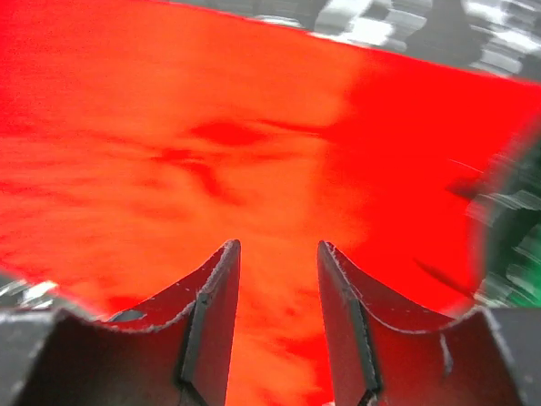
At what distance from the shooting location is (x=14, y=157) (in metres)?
0.385

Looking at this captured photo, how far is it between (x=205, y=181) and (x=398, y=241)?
0.583 ft

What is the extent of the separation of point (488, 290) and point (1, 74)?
20.24 inches

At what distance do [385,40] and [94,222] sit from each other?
0.321 m

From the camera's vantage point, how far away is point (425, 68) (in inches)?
10.95

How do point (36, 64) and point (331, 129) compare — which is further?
point (36, 64)

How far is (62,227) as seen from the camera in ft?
1.228

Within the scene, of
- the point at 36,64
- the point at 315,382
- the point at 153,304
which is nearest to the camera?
the point at 153,304

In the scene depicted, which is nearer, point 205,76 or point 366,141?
point 366,141

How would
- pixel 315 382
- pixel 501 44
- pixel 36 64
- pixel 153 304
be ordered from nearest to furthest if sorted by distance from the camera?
pixel 153 304
pixel 501 44
pixel 315 382
pixel 36 64

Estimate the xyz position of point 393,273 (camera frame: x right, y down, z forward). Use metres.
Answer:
(0.103, 0.059, 0.294)

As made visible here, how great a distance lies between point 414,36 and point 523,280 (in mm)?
211

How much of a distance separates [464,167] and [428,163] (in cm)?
2.7

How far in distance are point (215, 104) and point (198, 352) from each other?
0.908 feet

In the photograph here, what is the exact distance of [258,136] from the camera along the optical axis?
315 mm

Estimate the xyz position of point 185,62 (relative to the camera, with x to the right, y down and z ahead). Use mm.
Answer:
(-79, -129, 329)

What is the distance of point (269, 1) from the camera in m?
0.306

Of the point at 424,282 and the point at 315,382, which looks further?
the point at 315,382

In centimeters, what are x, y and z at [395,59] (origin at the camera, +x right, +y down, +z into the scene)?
(10.1, -11.6, 28.3)

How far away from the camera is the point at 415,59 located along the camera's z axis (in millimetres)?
280

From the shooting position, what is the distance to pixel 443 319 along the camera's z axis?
7.1 centimetres

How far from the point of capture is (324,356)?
31.4 centimetres

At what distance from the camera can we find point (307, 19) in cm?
29.9
